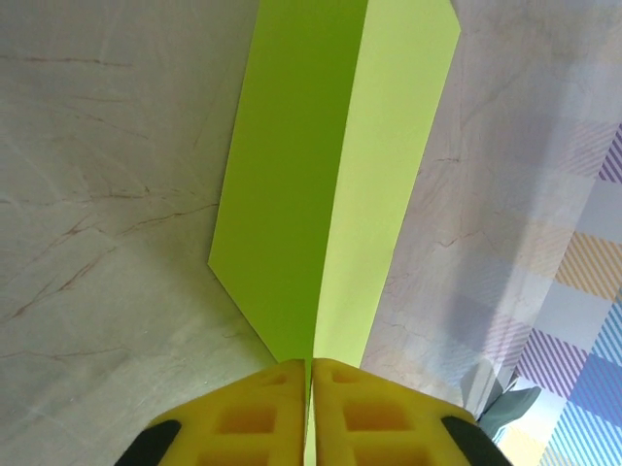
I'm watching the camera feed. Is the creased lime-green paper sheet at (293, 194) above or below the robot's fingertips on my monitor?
above

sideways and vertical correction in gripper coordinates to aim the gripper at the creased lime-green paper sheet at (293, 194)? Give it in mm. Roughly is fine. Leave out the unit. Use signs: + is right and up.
[-4, 42]

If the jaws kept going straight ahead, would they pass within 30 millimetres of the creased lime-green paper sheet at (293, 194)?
no

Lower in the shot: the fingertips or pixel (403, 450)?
pixel (403, 450)

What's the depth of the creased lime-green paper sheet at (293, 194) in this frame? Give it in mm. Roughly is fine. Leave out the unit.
89

